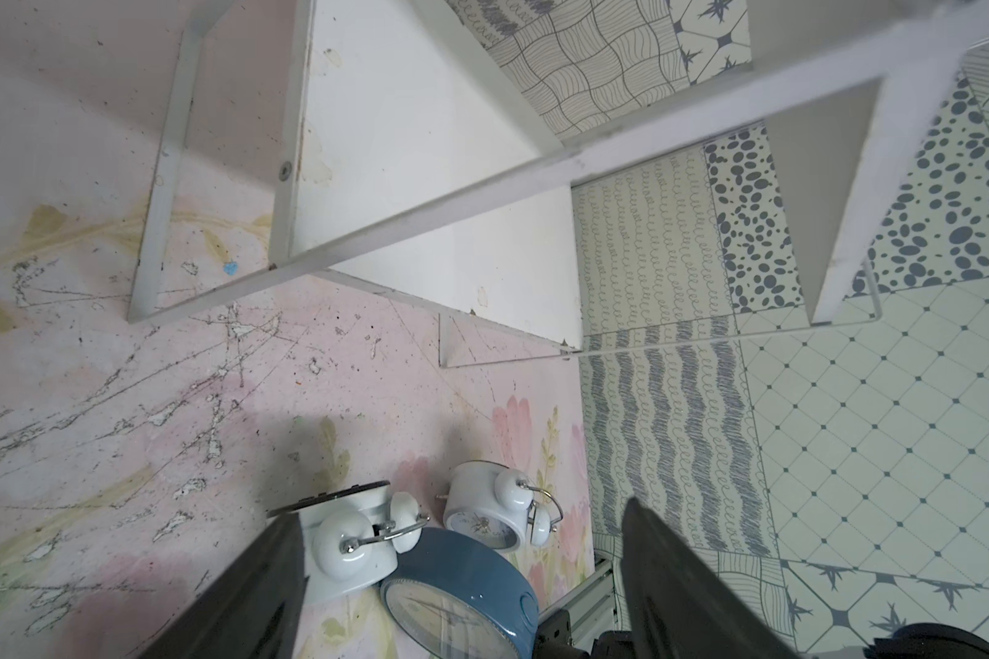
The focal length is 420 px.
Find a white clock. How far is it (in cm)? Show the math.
Location: (492, 508)
Edges: (451, 485), (554, 531)
Span in the image = √((554 − 451)² + (531 − 485)²) = 113 px
Physical span ≈ 10.6 cm
Depth = focal length × physical span / span in the image = 420 × 10.6 / 113 = 39.4 cm
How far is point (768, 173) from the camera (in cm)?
74.2
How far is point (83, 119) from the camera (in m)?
0.240
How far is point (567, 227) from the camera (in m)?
0.389
